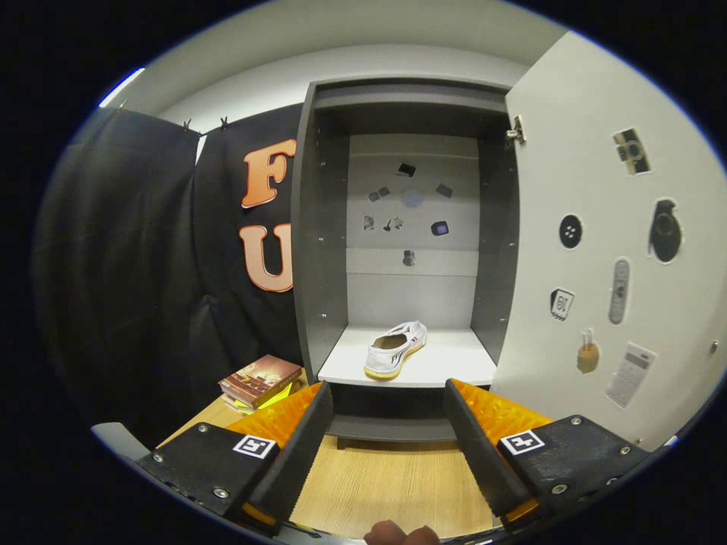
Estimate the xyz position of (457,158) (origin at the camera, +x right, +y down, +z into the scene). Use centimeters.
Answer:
(24.3, -35.7, 56.8)

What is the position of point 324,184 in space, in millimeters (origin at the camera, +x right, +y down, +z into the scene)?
(-79, -196, 452)

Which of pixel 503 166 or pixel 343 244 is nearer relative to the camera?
pixel 503 166

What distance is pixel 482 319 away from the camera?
532 millimetres

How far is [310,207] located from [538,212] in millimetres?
356

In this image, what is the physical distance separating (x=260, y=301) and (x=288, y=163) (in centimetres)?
62.6

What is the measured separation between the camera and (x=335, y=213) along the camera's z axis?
543 millimetres

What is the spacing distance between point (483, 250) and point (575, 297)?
0.372 m

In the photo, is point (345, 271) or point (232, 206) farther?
point (232, 206)

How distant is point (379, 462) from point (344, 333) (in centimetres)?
39.9

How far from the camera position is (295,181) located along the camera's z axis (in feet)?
1.156

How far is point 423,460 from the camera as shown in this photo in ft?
1.371

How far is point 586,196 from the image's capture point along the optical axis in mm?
172

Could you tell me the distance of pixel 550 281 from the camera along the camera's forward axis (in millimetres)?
251

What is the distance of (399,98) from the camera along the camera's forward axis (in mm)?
335

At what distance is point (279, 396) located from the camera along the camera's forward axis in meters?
0.615

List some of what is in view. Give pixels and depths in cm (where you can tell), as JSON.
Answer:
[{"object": "white sneaker", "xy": [395, 349], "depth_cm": 42.0}, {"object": "cabinet door", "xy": [617, 250]}, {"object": "black cloth wall", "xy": [147, 250]}, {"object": "wooden floor", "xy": [383, 484]}, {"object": "shoe cabinet", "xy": [322, 250], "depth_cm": 46.7}]

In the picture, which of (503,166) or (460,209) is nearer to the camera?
(503,166)
